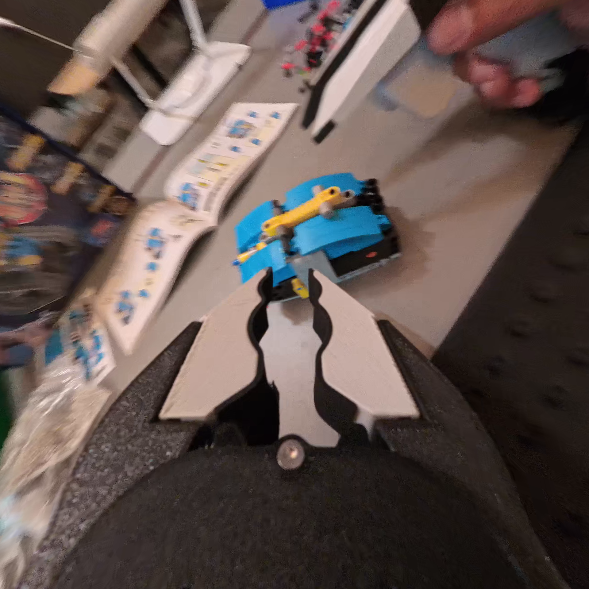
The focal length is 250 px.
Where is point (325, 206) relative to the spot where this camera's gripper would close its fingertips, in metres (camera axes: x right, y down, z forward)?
(0.019, -0.041, 0.002)

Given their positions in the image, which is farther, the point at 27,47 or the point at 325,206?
the point at 27,47

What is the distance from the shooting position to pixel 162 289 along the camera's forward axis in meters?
0.287

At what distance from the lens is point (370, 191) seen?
16.1 cm

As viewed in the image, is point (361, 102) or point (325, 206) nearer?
point (325, 206)

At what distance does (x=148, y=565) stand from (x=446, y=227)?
0.712ft

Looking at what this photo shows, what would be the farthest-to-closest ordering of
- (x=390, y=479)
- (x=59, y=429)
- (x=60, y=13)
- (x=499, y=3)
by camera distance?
(x=60, y=13) > (x=59, y=429) > (x=499, y=3) > (x=390, y=479)

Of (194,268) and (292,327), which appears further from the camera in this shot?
(194,268)

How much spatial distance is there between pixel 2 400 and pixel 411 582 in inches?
22.20

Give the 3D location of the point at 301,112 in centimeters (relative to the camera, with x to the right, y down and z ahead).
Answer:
(0.9, -22.4, 30.4)

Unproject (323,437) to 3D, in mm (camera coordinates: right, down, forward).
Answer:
(20, 98, 169)

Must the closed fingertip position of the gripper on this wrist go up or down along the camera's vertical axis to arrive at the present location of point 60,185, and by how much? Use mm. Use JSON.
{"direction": "up", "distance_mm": 131}

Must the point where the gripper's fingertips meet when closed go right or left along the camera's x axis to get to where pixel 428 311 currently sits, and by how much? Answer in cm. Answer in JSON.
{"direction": "right", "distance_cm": 9.1}

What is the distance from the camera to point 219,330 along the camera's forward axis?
0.089 meters

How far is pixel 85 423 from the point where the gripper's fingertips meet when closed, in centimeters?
27.5

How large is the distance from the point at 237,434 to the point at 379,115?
0.992 ft

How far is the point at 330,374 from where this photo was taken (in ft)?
0.241

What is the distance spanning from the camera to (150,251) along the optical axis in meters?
0.313

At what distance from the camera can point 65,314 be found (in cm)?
38.5

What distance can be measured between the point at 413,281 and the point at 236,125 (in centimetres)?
33.9

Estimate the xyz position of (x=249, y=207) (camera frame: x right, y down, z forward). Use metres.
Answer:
(-0.052, -0.100, 0.285)

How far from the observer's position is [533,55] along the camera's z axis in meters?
0.144

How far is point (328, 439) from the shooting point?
0.167 metres

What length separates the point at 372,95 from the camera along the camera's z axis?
0.180 m

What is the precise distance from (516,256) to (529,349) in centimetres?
5.6

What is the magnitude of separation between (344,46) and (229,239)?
190mm

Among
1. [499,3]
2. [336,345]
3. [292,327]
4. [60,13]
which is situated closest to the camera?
[336,345]
